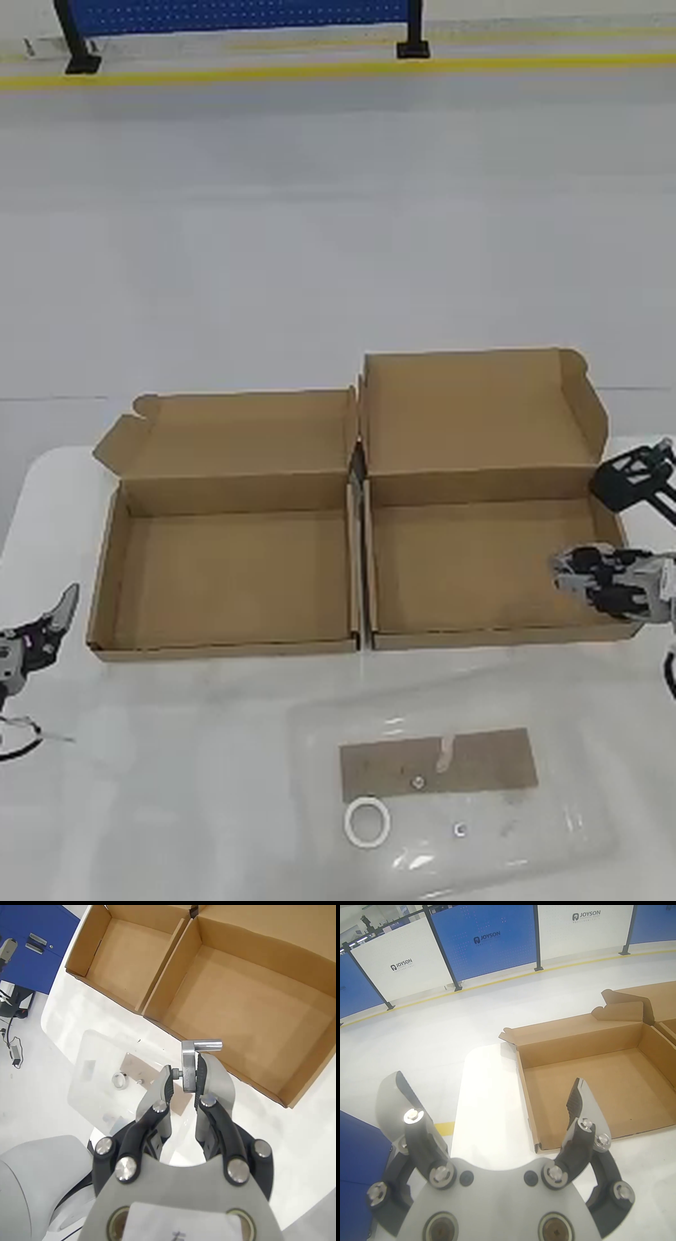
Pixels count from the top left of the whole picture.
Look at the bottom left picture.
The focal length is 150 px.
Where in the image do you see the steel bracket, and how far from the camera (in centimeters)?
[189, 1064], 12.5 centimeters

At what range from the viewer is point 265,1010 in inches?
10.73

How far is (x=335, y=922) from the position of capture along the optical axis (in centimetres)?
17.9

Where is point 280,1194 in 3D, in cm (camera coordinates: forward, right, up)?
(28.3, 22.6, -24.6)

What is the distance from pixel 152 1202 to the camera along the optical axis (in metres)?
0.053

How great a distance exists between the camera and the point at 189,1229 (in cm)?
4.5

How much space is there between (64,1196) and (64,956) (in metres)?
0.764

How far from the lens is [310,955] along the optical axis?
0.629 feet

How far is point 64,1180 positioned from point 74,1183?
1.26 inches

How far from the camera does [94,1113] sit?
0.393 metres

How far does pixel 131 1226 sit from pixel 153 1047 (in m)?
0.362

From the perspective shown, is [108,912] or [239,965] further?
[108,912]

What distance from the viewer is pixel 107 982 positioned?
1.467 feet

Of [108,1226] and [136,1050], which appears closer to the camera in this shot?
[108,1226]

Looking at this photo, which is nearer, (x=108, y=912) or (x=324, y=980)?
(x=324, y=980)

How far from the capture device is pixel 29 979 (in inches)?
39.03

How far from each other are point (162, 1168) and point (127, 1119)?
1.303 feet

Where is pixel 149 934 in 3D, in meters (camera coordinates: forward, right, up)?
(0.383, -0.050, 0.370)
